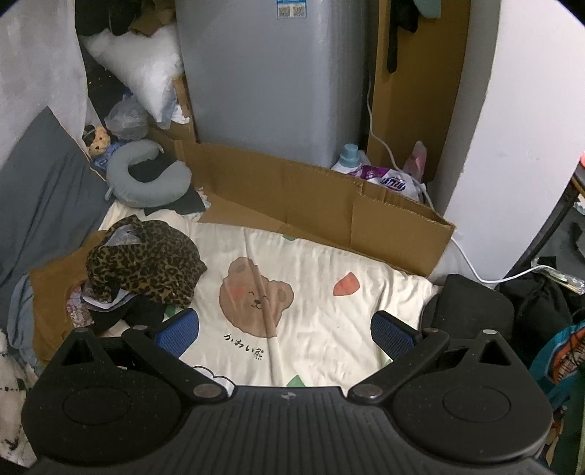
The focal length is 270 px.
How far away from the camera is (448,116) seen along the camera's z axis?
64.2 cm

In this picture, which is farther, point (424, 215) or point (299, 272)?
point (299, 272)

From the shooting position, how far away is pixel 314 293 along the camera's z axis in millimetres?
656

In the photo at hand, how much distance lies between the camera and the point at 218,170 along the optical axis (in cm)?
83.4

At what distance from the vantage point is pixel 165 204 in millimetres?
788

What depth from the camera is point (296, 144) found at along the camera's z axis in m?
0.676

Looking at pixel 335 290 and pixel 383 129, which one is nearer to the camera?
pixel 335 290

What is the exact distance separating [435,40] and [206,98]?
2.191ft

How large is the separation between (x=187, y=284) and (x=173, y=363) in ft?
1.937

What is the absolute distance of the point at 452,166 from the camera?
1.733 feet

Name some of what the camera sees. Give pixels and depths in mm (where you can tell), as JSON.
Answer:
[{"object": "crumpled leopard-print garment", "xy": [146, 263], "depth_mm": 567}, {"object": "cream bedsheet", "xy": [314, 329], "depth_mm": 597}, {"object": "tan garment", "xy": [51, 292]}, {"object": "grey appliance", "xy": [274, 80], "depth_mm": 563}]

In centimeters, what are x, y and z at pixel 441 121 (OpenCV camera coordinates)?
(43.7, -38.0, 66.3)

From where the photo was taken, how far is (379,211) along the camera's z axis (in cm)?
59.2

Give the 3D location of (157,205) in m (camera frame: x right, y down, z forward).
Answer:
(-0.425, -0.135, 0.774)

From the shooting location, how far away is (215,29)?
50.0 cm

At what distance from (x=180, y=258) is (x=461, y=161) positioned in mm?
672

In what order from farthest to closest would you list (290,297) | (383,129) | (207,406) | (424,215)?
(383,129), (290,297), (424,215), (207,406)

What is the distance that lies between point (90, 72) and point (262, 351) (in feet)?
3.543
